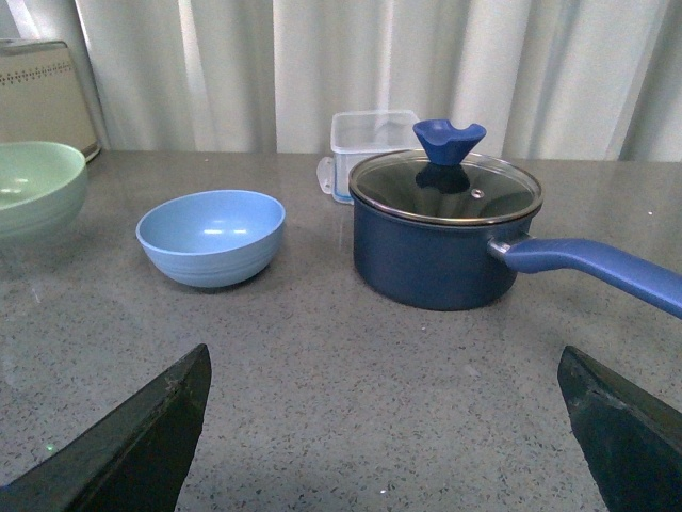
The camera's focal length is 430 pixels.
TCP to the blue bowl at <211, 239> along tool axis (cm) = 32.4
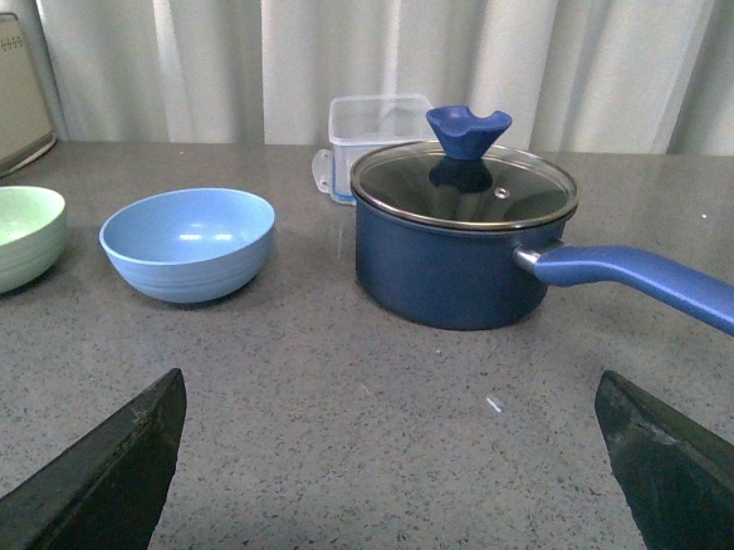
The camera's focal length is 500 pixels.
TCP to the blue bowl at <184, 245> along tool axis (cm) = 32.2
